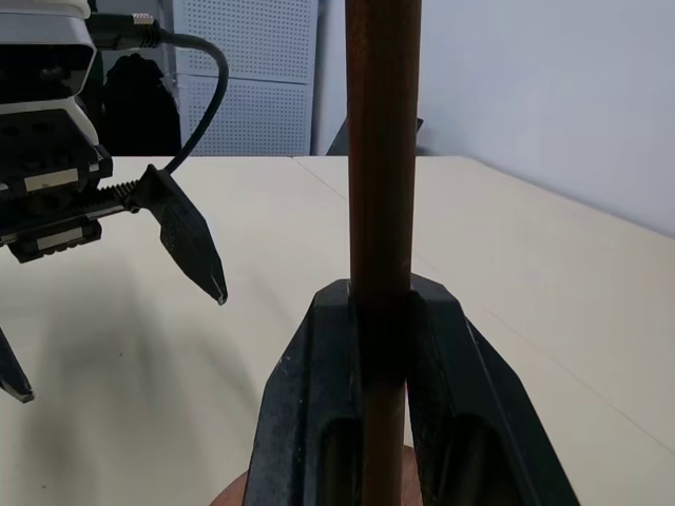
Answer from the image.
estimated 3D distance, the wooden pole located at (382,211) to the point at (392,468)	6 centimetres
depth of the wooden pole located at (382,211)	7 centimetres
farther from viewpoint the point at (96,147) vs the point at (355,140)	the point at (96,147)
